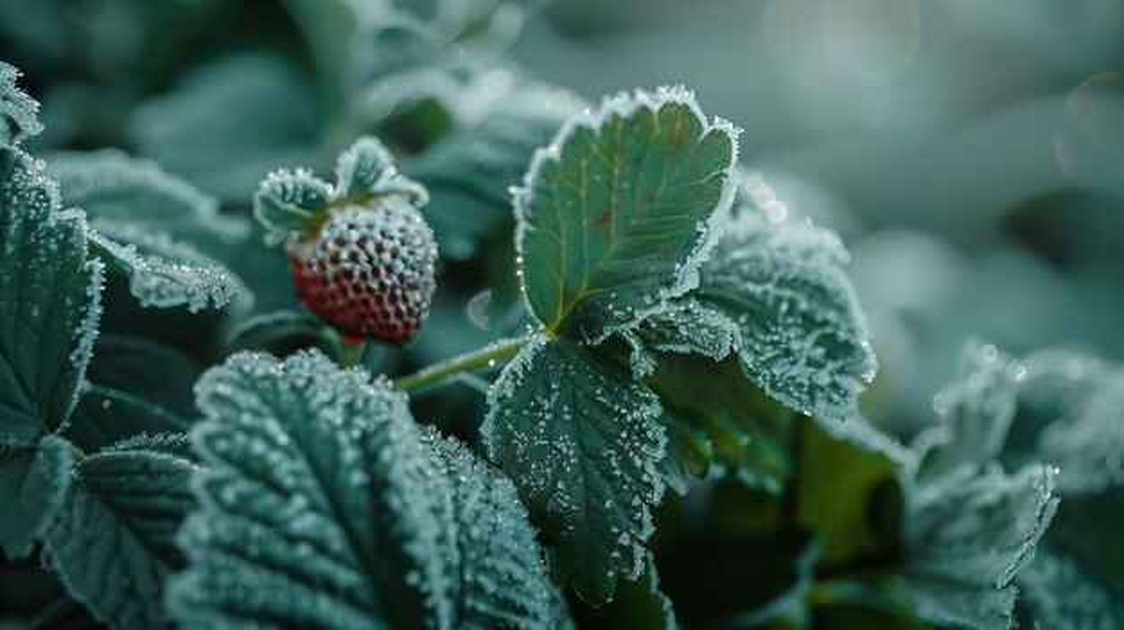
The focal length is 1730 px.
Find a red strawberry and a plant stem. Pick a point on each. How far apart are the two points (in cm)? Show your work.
Red strawberry: pixel (368, 270), depth ≈ 28.0 cm
Plant stem: pixel (460, 365), depth ≈ 28.1 cm
Difference across the image ≈ 2.1 cm
Depth difference = 28.1 − 28.0 = 0.1 cm
Straight-line distance = √(difference across the image² + depth difference²) = √(2.1² + 0.1²) = 2.1 cm
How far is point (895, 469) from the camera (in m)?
0.326
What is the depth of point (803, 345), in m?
0.274
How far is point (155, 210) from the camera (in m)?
0.329
